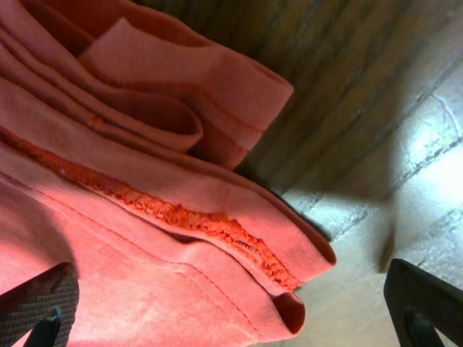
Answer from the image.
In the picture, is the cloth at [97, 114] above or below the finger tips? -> Above.
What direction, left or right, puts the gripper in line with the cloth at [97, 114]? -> Left.
